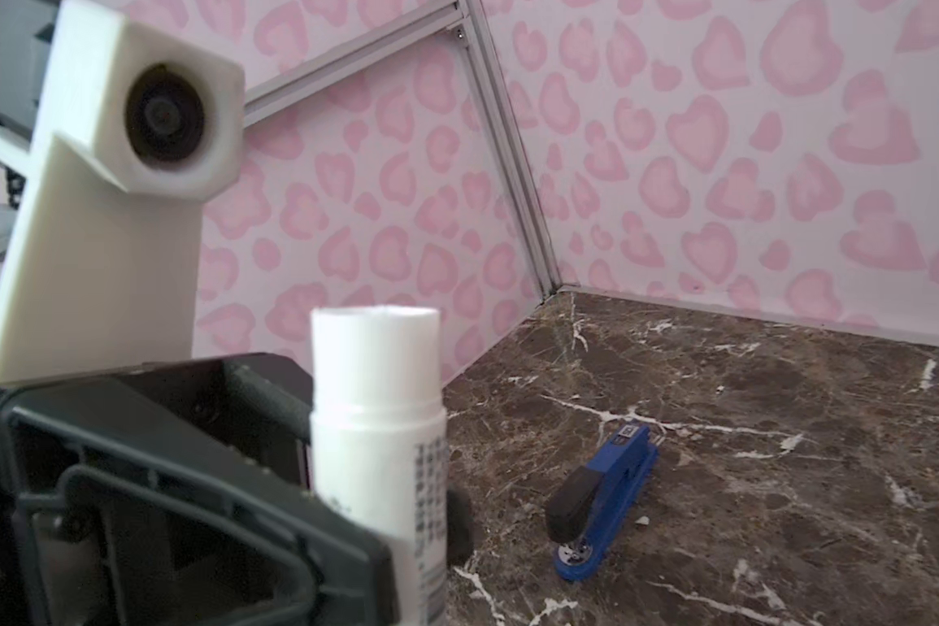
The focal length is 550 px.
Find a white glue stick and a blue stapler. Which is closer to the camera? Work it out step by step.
White glue stick: pixel (372, 377), depth ≈ 9.2 cm
Blue stapler: pixel (604, 499), depth ≈ 46.8 cm
Compare the depths: 9.2 < 46.8
Closer to the camera: white glue stick
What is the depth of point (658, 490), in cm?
48.5
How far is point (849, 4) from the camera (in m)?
0.44
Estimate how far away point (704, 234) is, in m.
0.65
